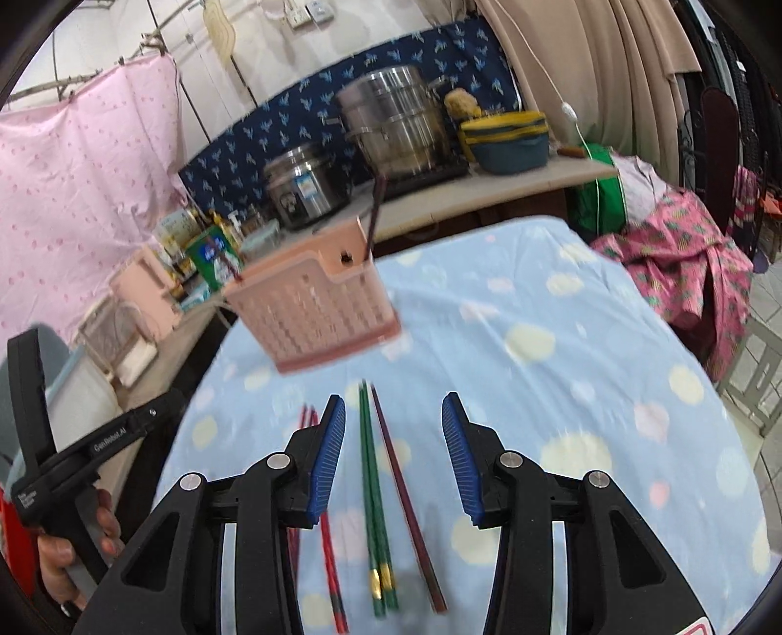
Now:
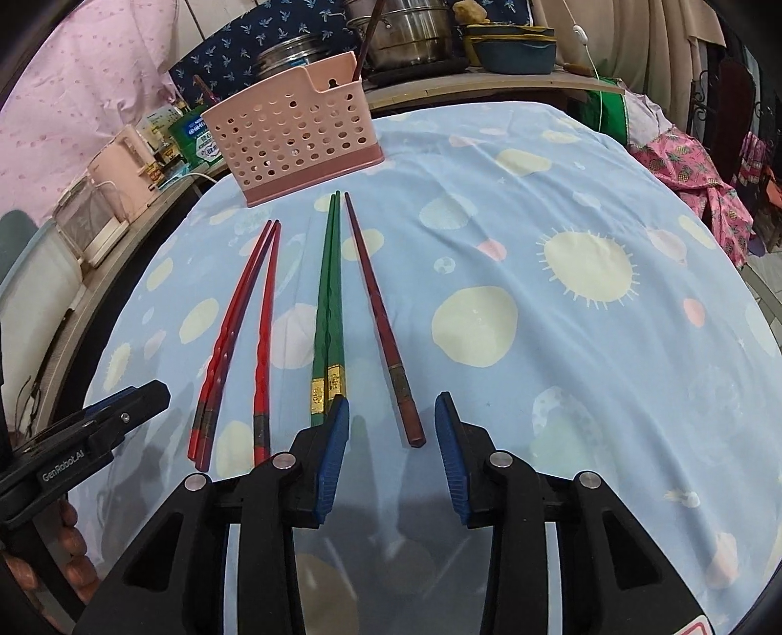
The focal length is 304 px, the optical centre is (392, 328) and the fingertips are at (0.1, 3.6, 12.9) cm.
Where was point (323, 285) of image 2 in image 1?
[367, 495]
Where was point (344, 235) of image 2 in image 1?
[377, 440]
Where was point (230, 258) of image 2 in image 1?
[275, 439]
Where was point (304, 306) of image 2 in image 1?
[354, 513]
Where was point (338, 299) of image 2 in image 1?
[381, 511]
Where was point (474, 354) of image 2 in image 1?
[481, 555]
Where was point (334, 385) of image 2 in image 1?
[386, 578]
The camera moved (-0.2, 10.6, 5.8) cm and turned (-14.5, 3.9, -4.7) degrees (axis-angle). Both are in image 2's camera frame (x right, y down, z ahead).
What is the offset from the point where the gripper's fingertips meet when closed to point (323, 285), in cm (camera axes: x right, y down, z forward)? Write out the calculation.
Match in image 1: (367, 495)
Lens distortion: too large to triangulate
Depth by eye ≈ 19.5 cm
Right of the camera ≈ -4.6 cm
Down from the camera ≈ -2.8 cm
Offset = (right, down, depth) - fingertips = (-4.6, -2.8, 19.5) - (0.1, 3.6, 12.9) = (-4.7, -6.4, 6.6) cm
Is that point where the fingertips would close? no
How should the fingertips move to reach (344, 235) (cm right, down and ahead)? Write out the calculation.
Match in image 1: (377, 440)
Lens distortion: too large to triangulate
Depth by eye ≈ 22.9 cm
Right of the camera ≈ -3.8 cm
Down from the camera ≈ -7.3 cm
Offset = (right, down, depth) - fingertips = (-3.8, -7.3, 22.9) - (0.1, 3.6, 12.9) = (-3.9, -10.9, 10.0) cm
Is that point where the fingertips would close? no
